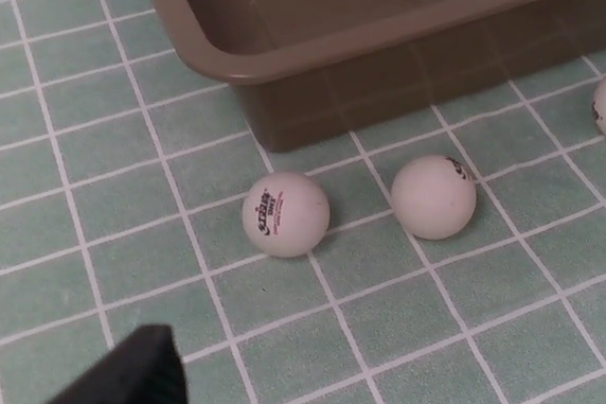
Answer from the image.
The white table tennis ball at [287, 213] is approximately 0.039 metres in width.
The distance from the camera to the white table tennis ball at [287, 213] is 0.419 metres.
